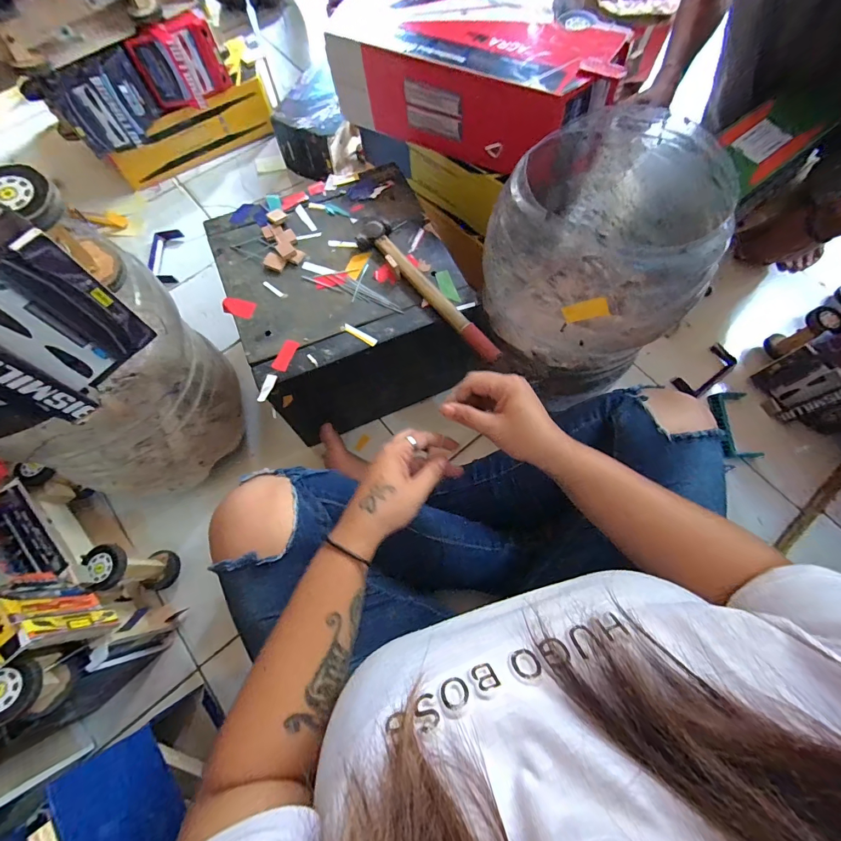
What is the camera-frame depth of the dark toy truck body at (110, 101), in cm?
67.5
